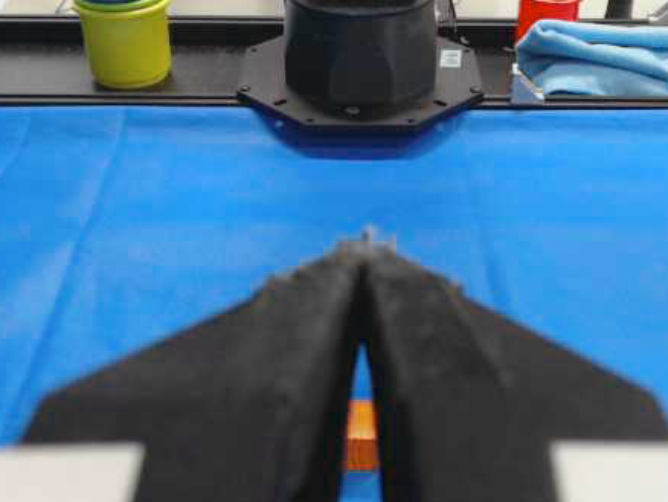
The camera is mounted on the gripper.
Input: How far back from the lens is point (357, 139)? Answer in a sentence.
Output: The photo places point (357, 139) at a depth of 699 millimetres.
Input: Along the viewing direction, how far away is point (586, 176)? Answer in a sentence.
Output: Point (586, 176) sits 662 millimetres from the camera.
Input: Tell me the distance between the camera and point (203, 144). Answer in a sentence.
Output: The photo places point (203, 144) at a depth of 699 millimetres.
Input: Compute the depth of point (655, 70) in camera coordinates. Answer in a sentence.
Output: The camera's distance to point (655, 70) comes out to 748 millimetres.
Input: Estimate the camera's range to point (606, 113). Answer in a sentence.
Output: Point (606, 113) is at a depth of 742 millimetres.
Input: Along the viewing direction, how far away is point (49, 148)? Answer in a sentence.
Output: In camera coordinates, point (49, 148) has a depth of 695 millimetres.
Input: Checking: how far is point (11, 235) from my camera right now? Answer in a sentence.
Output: Along the camera's viewing axis, point (11, 235) is 600 millimetres out.
